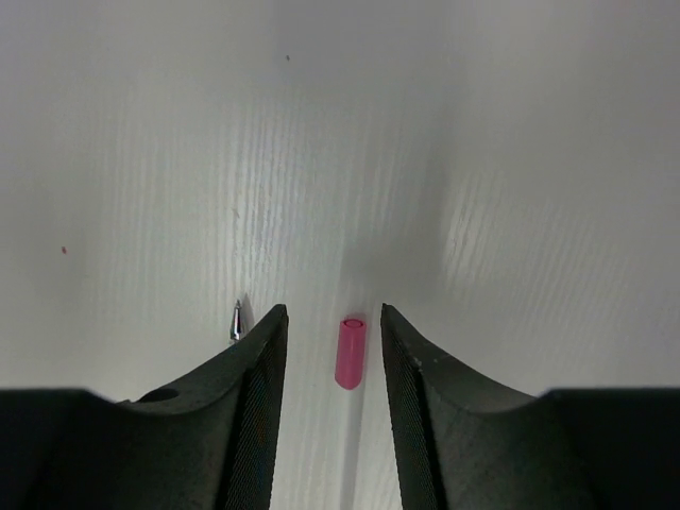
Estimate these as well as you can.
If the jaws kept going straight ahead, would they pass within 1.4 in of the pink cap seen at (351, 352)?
no

